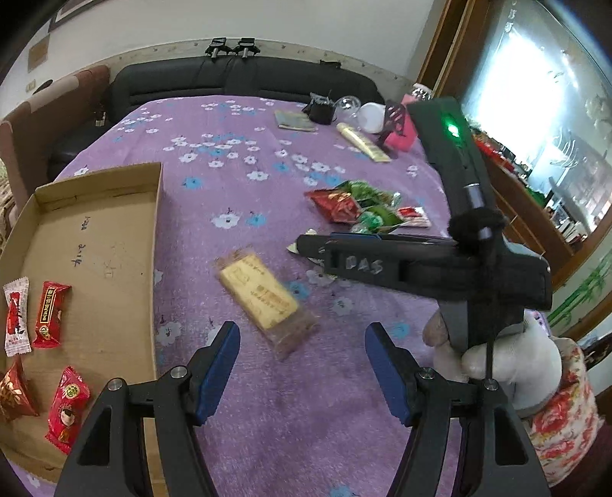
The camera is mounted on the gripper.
* **camera range to the black pot located at [321, 109] (m):** 0.46
* **the dark sofa located at [237, 77] behind the long yellow packet located at [363, 142] (depth) (m):** 0.58
* **measured distance the dark sofa located at [237, 77] to the long yellow packet located at [363, 142] (m):** 1.13
* **depth reading for the spot at pixel [269, 343] (m):** 0.16
* **line length the spot at pixel [208, 208] to the yellow snack bar located at [264, 296] (m):** 0.13
* **the booklet located at [295, 121] distance from lens (m):** 0.45
* **additional distance the purple flowered cloth located at [237, 172] beyond the yellow snack bar located at [264, 296] (m):** 0.11
* **extra camera distance the spot at pixel [368, 82] compared to the spot at pixel [389, 262] (m):** 1.12
